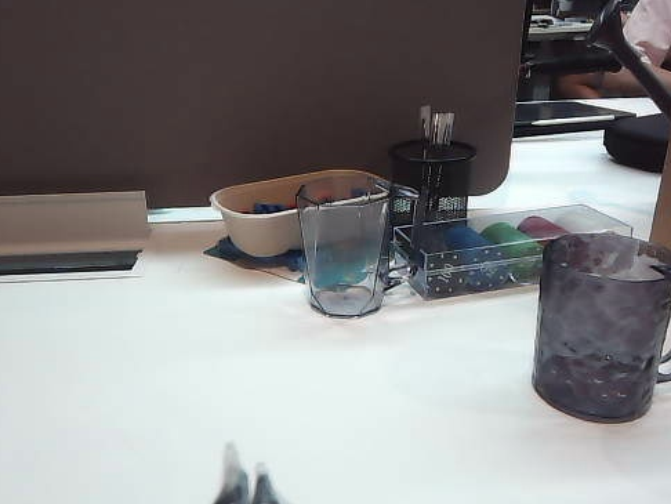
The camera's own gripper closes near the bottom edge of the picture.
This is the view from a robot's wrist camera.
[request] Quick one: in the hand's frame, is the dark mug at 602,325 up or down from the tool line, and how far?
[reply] down 154 millimeters
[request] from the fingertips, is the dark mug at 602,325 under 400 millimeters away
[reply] yes
